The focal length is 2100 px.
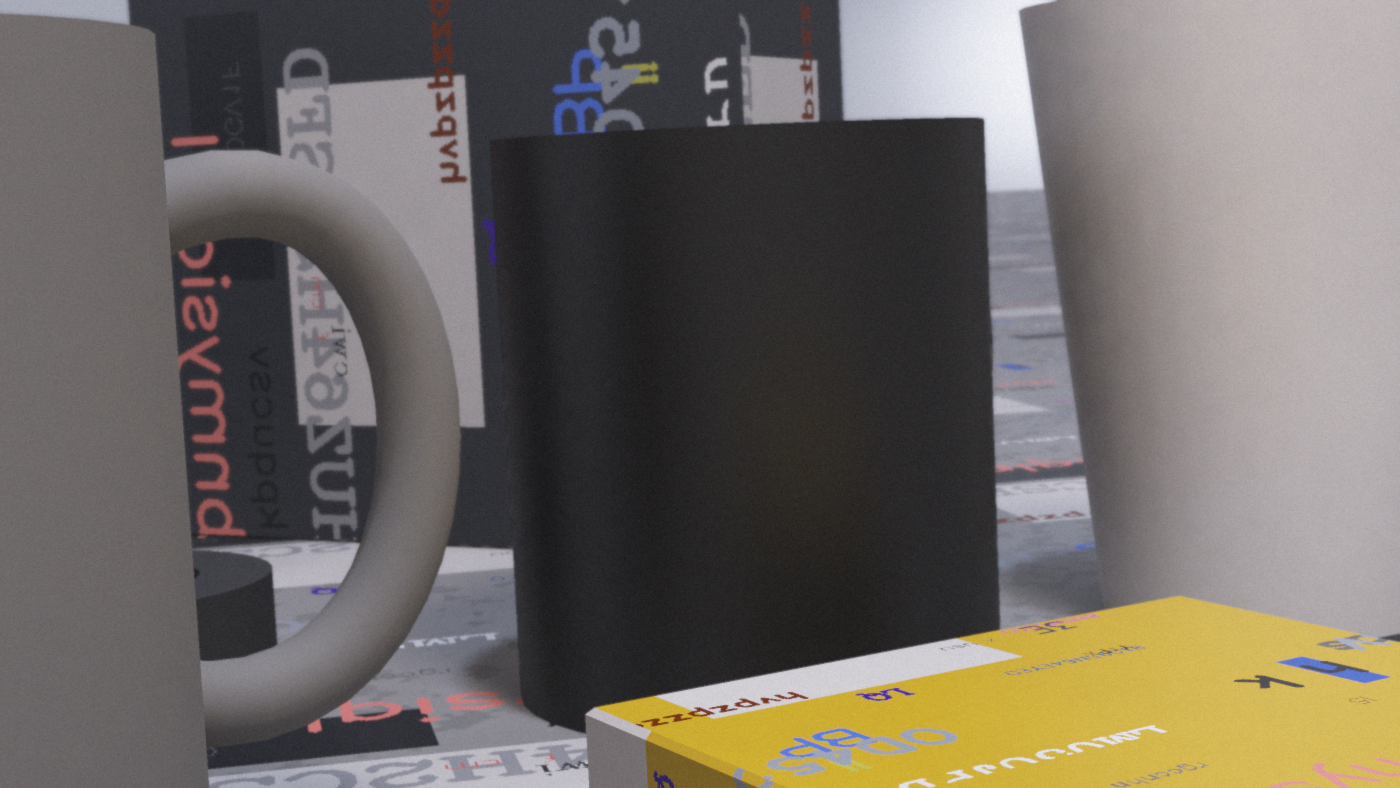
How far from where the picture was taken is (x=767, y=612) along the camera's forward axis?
0.295 m

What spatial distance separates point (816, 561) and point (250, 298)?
0.756 feet

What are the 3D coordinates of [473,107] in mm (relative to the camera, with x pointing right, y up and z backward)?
(-49, 62, -454)

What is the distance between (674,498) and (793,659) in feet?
0.093

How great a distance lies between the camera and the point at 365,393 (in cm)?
47.5

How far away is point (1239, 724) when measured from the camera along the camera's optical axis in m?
0.214

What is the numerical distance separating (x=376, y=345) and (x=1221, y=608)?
11.2cm

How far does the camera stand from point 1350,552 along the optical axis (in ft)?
1.114

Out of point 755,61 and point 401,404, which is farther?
point 755,61

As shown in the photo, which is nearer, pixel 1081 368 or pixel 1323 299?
pixel 1323 299

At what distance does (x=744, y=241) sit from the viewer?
0.950 feet

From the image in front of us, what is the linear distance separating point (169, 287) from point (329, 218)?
2.8 cm

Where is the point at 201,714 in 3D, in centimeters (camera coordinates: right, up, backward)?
(-5.3, -3.4, -22.2)

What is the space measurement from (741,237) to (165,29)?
0.805 feet

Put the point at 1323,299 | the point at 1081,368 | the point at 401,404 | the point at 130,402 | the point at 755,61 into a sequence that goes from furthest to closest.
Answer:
1. the point at 755,61
2. the point at 1081,368
3. the point at 1323,299
4. the point at 401,404
5. the point at 130,402

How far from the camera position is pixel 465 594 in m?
0.416

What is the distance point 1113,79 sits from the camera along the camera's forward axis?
1.102 feet

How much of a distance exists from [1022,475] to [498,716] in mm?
247

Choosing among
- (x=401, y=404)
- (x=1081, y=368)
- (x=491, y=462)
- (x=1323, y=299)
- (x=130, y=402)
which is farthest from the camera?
(x=491, y=462)

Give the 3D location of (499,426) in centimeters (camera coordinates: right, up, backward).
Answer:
(-4.4, -0.7, -46.1)

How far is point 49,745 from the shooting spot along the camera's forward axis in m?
0.191

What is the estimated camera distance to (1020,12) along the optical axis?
14.19 inches

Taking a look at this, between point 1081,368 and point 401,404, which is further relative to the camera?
point 1081,368
